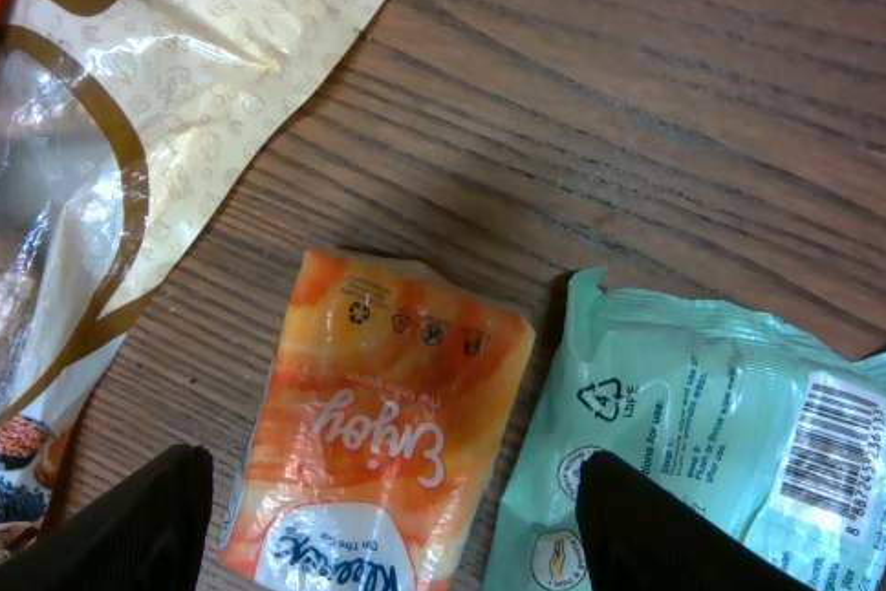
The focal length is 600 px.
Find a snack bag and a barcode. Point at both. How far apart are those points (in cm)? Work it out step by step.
Snack bag: pixel (399, 350), depth ≈ 12.3 cm
Barcode: pixel (835, 449), depth ≈ 11.7 cm
Difference in the image plane ≈ 8.9 cm
Depth difference = 12.3 - 11.7 = 0.6 cm
Total distance = sqrt(difference in the image plane^2 + depth difference^2) = sqrt(8.9^2 + 0.6^2) = 8.9 cm
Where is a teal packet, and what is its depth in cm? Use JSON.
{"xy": [782, 432], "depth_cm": 11.9}
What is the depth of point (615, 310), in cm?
13.1
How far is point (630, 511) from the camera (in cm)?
7.5
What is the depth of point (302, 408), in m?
0.125
